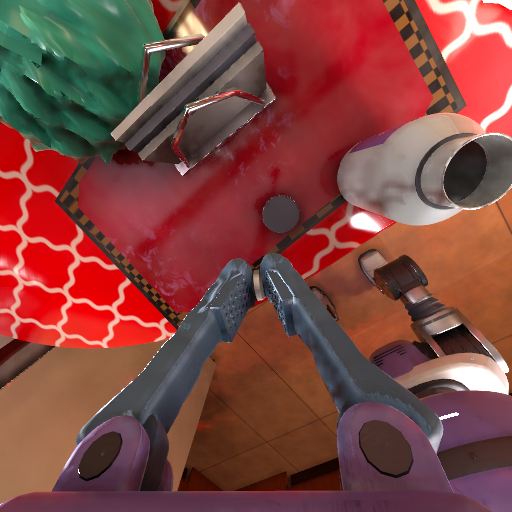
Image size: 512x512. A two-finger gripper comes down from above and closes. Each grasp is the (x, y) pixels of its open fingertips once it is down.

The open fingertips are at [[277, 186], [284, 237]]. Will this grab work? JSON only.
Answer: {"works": true}

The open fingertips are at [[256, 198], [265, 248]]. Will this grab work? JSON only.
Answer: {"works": false, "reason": "slips"}

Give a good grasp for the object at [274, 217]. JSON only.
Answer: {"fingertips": [[254, 216], [305, 210]]}

